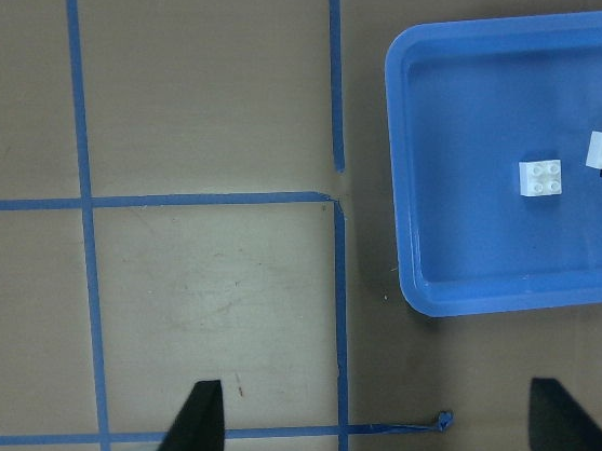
[request] The tray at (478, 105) closer than 23 inches to the fingertips?
[reply] Yes
